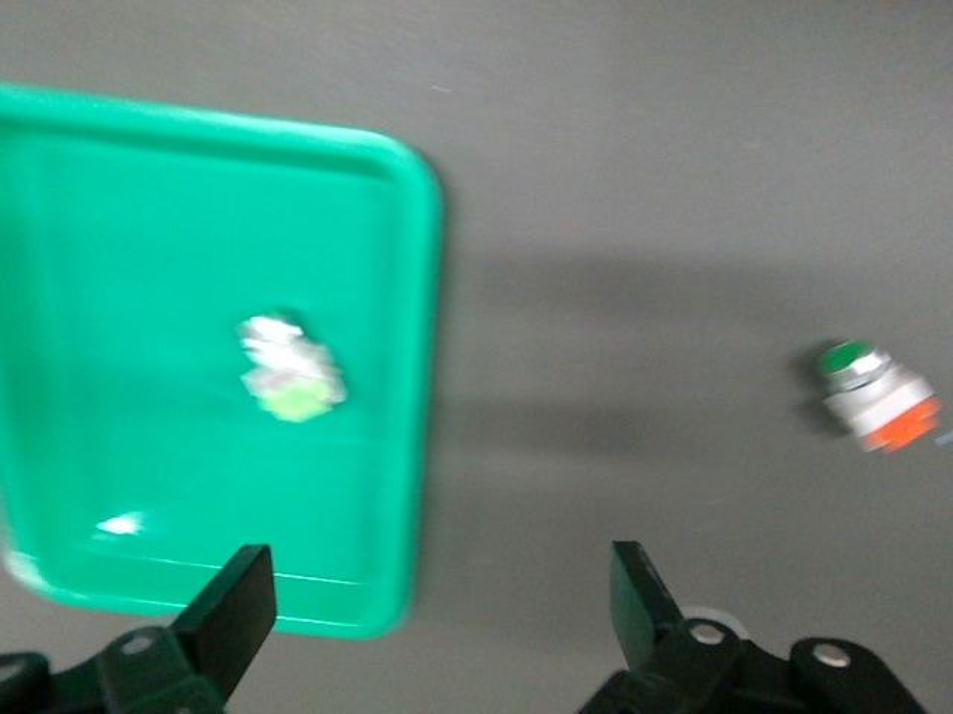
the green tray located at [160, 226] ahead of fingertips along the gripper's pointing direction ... 17.7 cm
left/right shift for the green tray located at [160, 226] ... left by 17.5 cm
